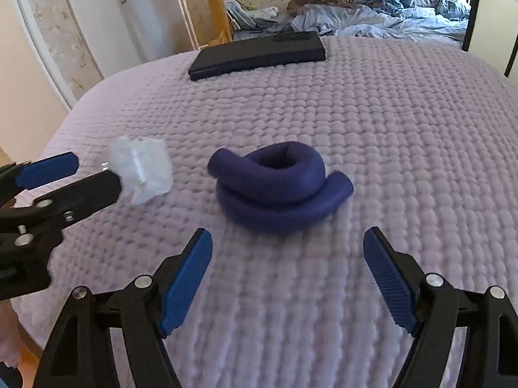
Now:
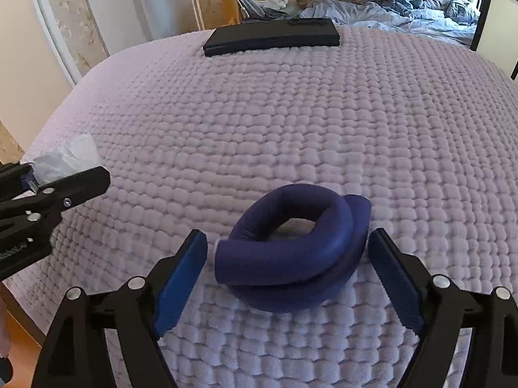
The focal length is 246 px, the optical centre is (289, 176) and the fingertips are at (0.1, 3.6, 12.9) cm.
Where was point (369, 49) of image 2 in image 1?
[356, 61]
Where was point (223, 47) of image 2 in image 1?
[208, 71]
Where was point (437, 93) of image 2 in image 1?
[429, 104]
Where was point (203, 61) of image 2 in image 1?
[189, 86]
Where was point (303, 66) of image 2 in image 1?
[288, 87]
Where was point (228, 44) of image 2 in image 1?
[212, 67]
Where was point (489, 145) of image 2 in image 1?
[486, 156]
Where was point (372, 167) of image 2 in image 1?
[363, 187]
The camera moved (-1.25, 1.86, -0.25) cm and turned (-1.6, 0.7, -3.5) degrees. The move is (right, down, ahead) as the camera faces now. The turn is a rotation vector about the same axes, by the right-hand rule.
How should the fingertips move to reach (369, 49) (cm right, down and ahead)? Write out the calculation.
Same point in image 1: (356, 61)
Lens distortion: too large to triangulate
Depth by eye ~ 26.8 cm
Right of the camera ~ 10.1 cm
Down from the camera ~ -16.1 cm
From the fingertips = (right, down, depth) - fingertips = (10.1, -16.1, 26.8) - (0.1, 3.6, 12.9) = (10.0, -19.7, 13.9) cm
Would the fingertips close on that exact spot? no
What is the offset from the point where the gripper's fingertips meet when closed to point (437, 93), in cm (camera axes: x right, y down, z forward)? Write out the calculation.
Same point in image 1: (429, 104)
Lens distortion: too large to triangulate
Depth by eye ~ 21.6 cm
Right of the camera ~ 15.8 cm
Down from the camera ~ -8.9 cm
From the fingertips = (right, down, depth) - fingertips = (15.8, -8.9, 21.6) - (0.1, 3.6, 12.9) = (15.7, -12.5, 8.7) cm
Would the fingertips close on that exact spot? no
